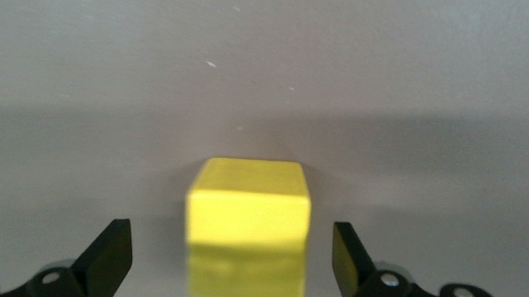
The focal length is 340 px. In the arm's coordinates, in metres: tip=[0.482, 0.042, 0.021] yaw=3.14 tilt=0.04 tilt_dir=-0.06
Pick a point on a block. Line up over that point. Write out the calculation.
Block: pixel (248, 212)
Spot straight below the gripper: (235, 230)
Offset right in the image ≈ 0.009 m
Offset up in the image ≈ 0.021 m
Image right, in the arm's axes = (cos(yaw), sin(yaw)) = (cos(3.14), sin(3.14)) = (-1.000, 0.002)
Image up, in the arm's axes = (-sin(yaw), cos(yaw)) = (-0.002, -1.000)
Move = offset right × image right + offset up × image up = 0.009 × (-1.000, 0.002) + 0.021 × (-0.002, -1.000) = (-0.009, -0.021) m
Target = tip + move = (0.482, 0.042) + (-0.009, -0.021) = (0.473, 0.021) m
Distance to move = √((-0.009)² + (-0.021)²) = 0.023 m
Lined up to begin with (within 0.02 m)? 0.023 ≥ 0.02, so no
